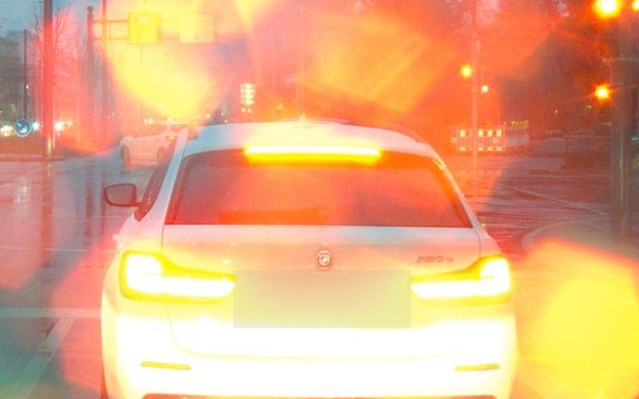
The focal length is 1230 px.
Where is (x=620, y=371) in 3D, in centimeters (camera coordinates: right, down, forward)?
(115, 63, 490)

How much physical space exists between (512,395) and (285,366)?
895 mm

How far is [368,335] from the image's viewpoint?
16.1 ft

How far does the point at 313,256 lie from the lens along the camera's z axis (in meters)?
4.88

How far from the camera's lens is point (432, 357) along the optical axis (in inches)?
195

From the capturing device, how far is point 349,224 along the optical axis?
4935mm

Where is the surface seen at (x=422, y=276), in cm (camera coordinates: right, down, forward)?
(40, 29, 496)

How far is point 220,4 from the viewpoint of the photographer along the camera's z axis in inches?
2701

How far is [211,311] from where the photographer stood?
16.0ft

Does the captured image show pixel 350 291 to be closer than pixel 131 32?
Yes

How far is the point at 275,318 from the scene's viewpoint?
4862 mm

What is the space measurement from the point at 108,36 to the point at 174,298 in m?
64.8

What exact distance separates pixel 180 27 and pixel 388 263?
64580 millimetres

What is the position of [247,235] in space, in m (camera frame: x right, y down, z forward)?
(-0.28, 0.14, 4.86)

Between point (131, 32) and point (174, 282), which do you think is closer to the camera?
point (174, 282)

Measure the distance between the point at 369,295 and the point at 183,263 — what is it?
2.41 ft

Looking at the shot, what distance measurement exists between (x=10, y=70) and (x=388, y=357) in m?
45.1

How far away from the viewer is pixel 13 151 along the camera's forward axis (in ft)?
144

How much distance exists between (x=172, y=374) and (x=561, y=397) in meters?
1.51

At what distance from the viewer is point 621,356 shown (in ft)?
16.1
